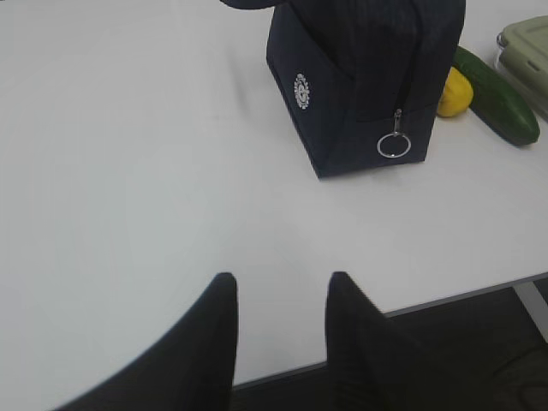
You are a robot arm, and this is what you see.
From where the picture was taken, the bag seen at (360,85) is about 26.7 centimetres away.
The vector from the spot at (276,213) to the bag seen at (360,85) has a length of 11.6 centimetres.
The spot at (340,369) lies at roughly 9.9 centimetres from the camera.
The distance from the camera to the spot at (276,213) is 32.6 centimetres.
The distance from the camera to the spot at (190,44) exceeds that to the spot at (120,233) by 12.7 centimetres.
The picture puts the spot at (173,193) at a depth of 33.2 centimetres.
In the real scene, the spot at (340,369) and the spot at (114,176) are separated by 28.5 centimetres, point to point.
Seen from the camera, the spot at (105,259) lies at a depth of 29.8 centimetres.
